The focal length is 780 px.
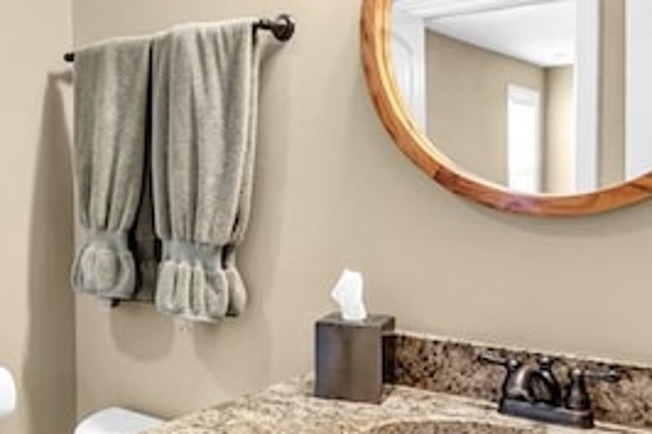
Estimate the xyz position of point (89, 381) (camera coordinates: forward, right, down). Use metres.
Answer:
(2.03, -0.64, 0.44)

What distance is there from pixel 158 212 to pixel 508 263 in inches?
30.6

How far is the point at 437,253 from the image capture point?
58.2 inches

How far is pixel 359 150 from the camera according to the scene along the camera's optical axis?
1563mm

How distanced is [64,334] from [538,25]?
55.3 inches

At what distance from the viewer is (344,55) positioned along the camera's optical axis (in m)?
1.57

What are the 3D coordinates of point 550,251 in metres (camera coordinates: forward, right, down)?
(1.37, 0.37, 0.06)

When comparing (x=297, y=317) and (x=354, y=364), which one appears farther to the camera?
(x=297, y=317)

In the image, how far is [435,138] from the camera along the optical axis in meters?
1.47

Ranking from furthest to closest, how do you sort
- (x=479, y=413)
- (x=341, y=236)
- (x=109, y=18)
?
1. (x=109, y=18)
2. (x=341, y=236)
3. (x=479, y=413)

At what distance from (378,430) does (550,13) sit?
75cm

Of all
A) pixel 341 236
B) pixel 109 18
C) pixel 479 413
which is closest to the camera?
pixel 479 413

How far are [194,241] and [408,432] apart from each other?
65 cm

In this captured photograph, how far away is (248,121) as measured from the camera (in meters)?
1.64

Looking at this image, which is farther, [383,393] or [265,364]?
[265,364]

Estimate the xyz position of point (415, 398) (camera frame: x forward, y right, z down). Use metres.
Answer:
(1.43, 0.16, 0.33)

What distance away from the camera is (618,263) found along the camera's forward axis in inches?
51.8

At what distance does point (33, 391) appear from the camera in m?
1.94

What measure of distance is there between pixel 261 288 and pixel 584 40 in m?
0.81

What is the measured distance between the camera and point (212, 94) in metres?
1.65

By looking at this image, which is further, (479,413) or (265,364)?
(265,364)

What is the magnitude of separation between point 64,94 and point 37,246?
417mm

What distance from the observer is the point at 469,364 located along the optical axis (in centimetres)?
142
